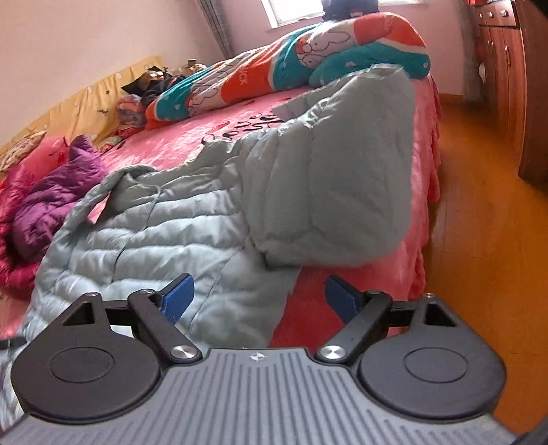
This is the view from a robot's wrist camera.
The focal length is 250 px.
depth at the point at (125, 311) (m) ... 0.081
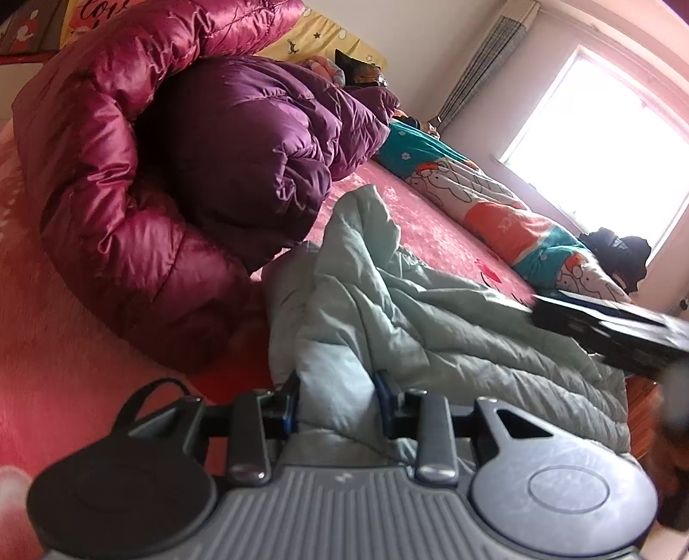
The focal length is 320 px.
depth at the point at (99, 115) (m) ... 0.099
